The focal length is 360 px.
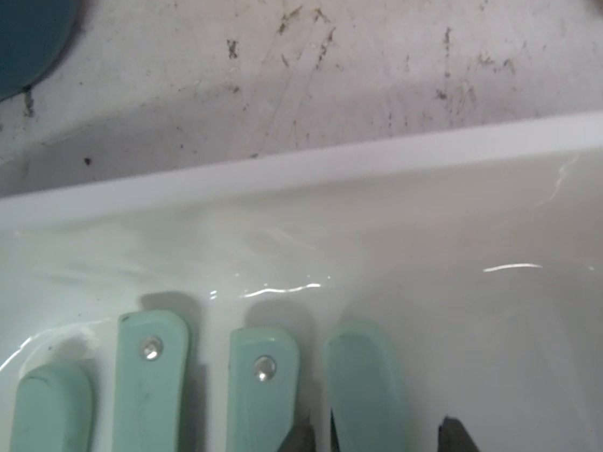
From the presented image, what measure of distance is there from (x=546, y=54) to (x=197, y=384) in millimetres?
158

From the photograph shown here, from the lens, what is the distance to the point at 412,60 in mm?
126

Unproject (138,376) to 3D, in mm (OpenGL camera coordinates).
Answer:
(-50, -45, -127)

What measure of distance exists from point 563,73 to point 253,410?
0.14 metres

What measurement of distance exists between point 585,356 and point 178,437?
0.13 meters

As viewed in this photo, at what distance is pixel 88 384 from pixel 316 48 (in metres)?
0.14

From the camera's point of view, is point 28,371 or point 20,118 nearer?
point 28,371

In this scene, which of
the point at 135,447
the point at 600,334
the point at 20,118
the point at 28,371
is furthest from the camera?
the point at 20,118

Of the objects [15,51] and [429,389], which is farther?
[15,51]

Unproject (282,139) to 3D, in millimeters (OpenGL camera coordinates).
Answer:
(-5, 29, -135)

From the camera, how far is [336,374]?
0.11m

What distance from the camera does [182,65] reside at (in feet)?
0.50

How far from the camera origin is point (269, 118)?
0.14 m

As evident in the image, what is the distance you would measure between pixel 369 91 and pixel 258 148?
44 millimetres

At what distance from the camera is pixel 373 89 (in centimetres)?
12.9

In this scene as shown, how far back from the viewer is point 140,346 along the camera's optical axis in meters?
0.13

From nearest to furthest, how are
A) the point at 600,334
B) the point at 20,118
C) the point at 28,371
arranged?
the point at 600,334
the point at 28,371
the point at 20,118

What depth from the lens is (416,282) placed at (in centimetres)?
11.2

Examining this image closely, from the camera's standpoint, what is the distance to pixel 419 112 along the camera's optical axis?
122mm

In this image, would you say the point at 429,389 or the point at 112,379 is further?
the point at 112,379

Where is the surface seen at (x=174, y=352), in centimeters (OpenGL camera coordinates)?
(-3.9, -3.8, -12.5)

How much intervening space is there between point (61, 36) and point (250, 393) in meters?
0.14

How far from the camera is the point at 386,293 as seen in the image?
4.49 inches
